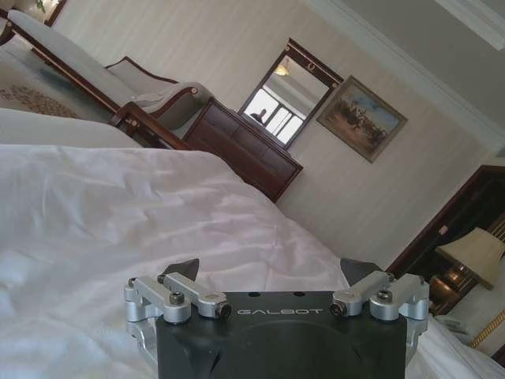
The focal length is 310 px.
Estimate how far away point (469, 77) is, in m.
2.90
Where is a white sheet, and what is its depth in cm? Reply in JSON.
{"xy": [93, 219], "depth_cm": 44.2}
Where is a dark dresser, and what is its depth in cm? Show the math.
Position in the image: (219, 132)
Edges: (197, 118), (291, 181)
Span in the image = √((291 − 197)² + (181 − 118)²) = 113 px
Actual span ≈ 112.6 cm
Depth = focal length × actual span ÷ span in the image = 310 × 112.6 ÷ 113 = 308.9 cm
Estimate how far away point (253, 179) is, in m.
3.15
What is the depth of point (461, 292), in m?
2.46
